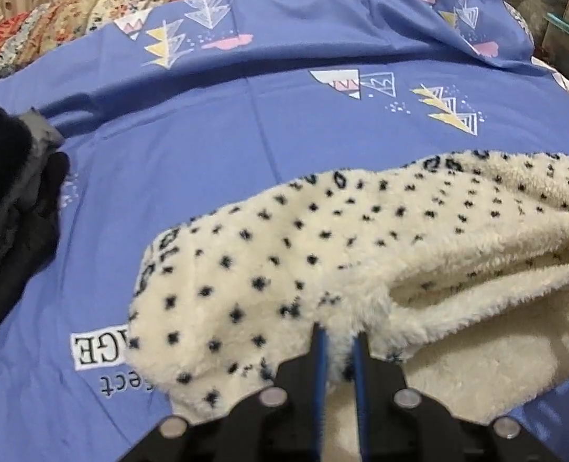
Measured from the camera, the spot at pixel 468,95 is 0.464 m away.
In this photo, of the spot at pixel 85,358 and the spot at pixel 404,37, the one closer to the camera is the spot at pixel 85,358.
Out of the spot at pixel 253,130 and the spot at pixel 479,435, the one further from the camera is the spot at pixel 253,130.
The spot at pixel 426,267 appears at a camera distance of 0.128 m.
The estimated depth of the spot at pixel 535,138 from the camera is 0.390 m.
